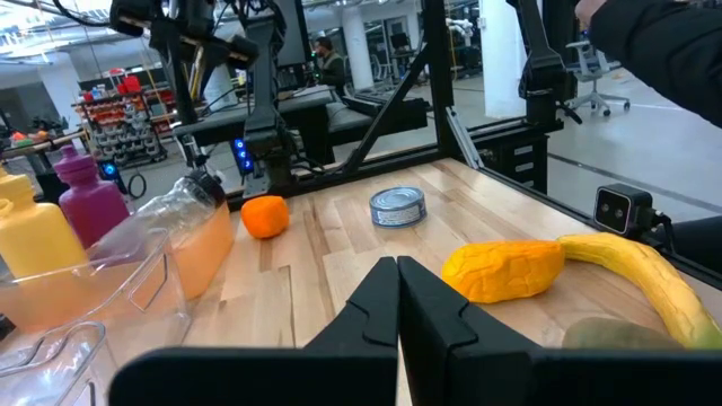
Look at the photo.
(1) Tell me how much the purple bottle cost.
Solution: I can't tell the purple bottle's price from a photo.
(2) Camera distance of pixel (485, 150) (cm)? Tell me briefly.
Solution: The depth is 80.8 cm.
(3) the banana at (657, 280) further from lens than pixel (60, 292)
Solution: No
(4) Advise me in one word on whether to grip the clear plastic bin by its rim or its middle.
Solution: Rim
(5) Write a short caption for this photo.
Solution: Robot workbench with assorted objects
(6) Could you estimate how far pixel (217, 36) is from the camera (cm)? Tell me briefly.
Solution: 51.9 cm, roughly.
